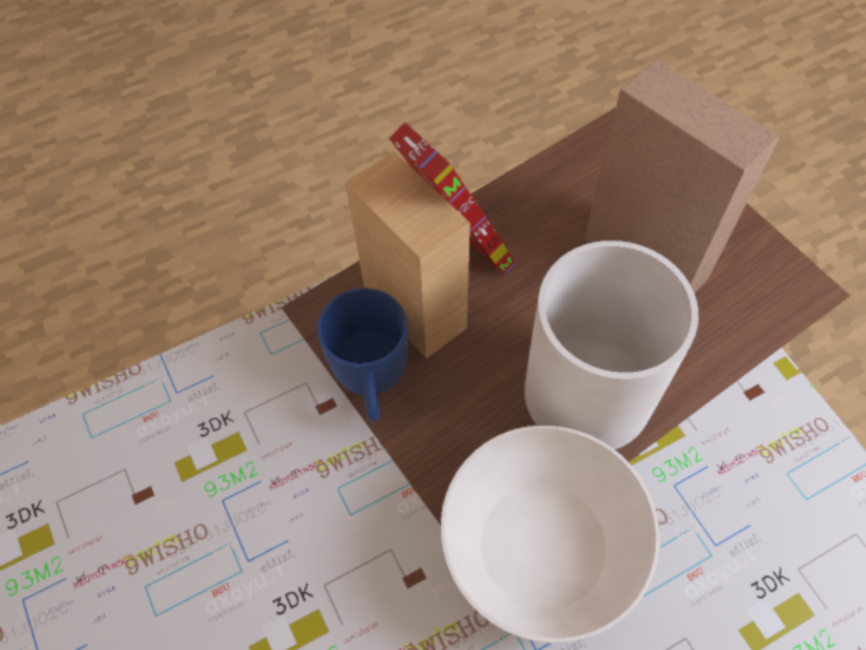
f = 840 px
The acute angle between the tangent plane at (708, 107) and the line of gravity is 90 deg.
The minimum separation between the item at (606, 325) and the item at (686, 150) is 2.7 inches.
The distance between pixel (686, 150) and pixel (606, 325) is 7.1 inches.
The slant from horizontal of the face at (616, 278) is 90 deg.
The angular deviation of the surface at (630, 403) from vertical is 0 deg.
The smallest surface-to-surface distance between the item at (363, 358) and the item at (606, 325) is 4.2 inches.
